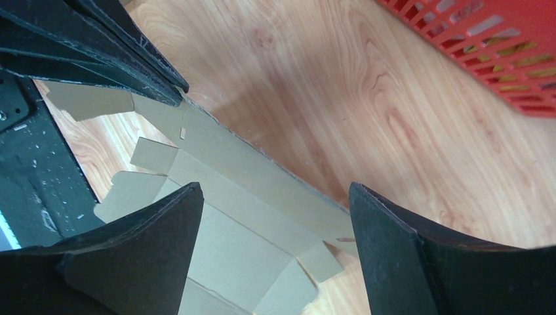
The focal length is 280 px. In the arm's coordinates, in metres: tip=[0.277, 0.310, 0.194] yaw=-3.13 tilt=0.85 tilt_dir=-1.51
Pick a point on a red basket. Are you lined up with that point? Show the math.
Red basket: pixel (495, 34)
Where the gripper would land if lowered vertically: (280, 167)
Error right in the image: about 0.171 m
Error up in the image: about 0.109 m
Image right, in the arm's axes = (cos(yaw), sin(yaw)) = (cos(-3.13), sin(-3.13)) = (-1.000, -0.012)
Image up, in the arm's axes = (-sin(yaw), cos(yaw)) = (0.012, -1.000)
Move = error right * image right + error up * image up = 0.171 * (-1.000, -0.012) + 0.109 * (0.012, -1.000) = (-0.170, -0.111) m
New position = tip + move = (0.277, 0.310) + (-0.170, -0.111) = (0.107, 0.199) m
Distance to move = sqrt((-0.170)^2 + (-0.111)^2) = 0.203 m
Lined up (within 0.02 m)? 0.203 >= 0.02, so no
